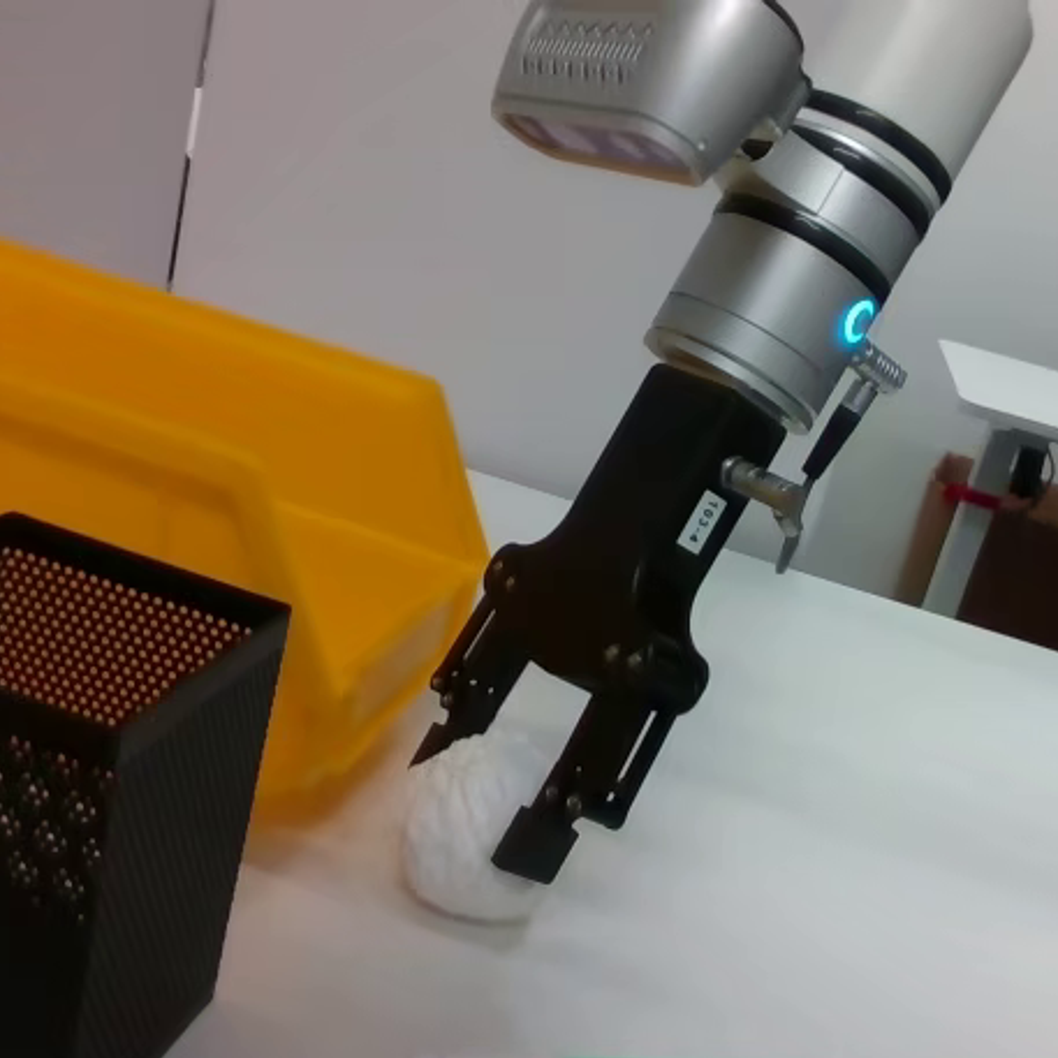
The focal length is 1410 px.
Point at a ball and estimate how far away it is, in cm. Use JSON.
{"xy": [466, 864], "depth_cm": 40.6}
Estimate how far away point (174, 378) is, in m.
0.515
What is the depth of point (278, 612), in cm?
31.8
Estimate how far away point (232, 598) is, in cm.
32.1
